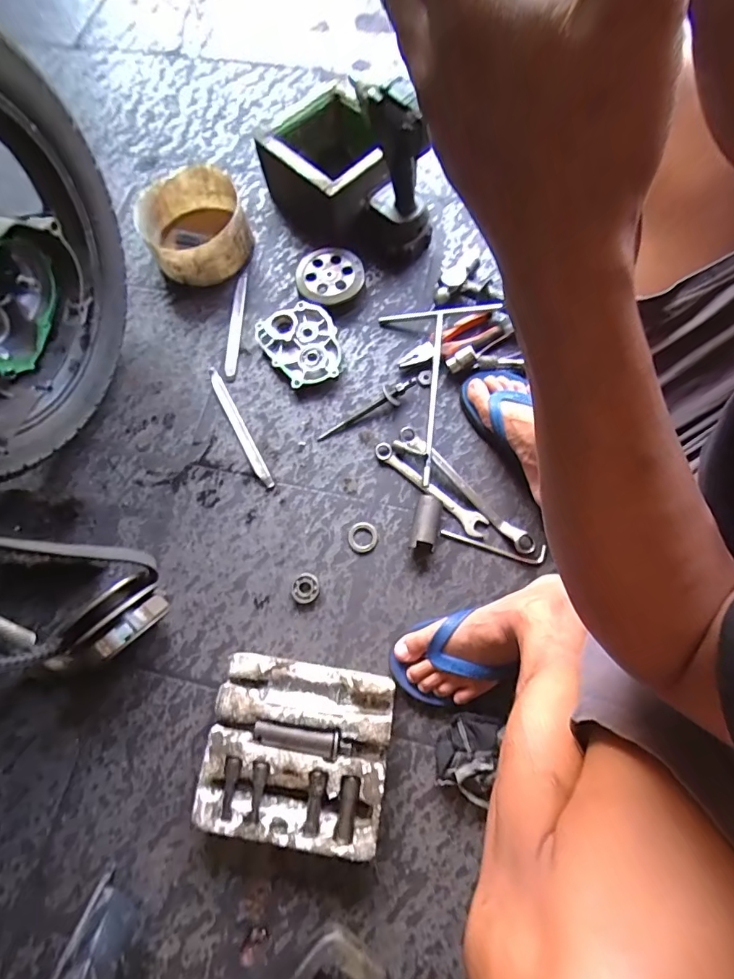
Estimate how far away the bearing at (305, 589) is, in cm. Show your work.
Edges: (305, 572), (305, 606)
Physical size ≈ 4.7 cm
Size in the image = 606 − 572 = 34 px
Focal length ≈ 470 px
Distance = focal length × physical size / size in the image = 470 × 4.7 / 34 = 65.0 cm
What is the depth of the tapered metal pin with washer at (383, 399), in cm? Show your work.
Edges: (318, 437), (428, 387)
Physical size ≈ 18.6 cm
Size in the image = √((428 − 318)² + (437 − 387)²) = 121 px
Distance = focal length × physical size / size in the image = 470 × 18.6 / 121 = 72.2 cm
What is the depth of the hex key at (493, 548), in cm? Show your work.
Edges: (441, 536), (546, 552)
Physical size ≈ 15.0 cm
Size in the image = √((546 − 441)² + (552 − 536)²) = 106 px
Distance = focal length × physical size / size in the image = 470 × 15.0 / 106 = 66.5 cm
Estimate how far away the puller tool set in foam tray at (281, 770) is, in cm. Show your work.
Edges: (314, 664), (281, 848)
Physical size ≈ 23.0 cm
Size in the image = √((314 − 281)² + (848 − 664)²) = 187 px
Distance = focal length × physical size / size in the image = 470 × 23.0 / 187 = 57.8 cm
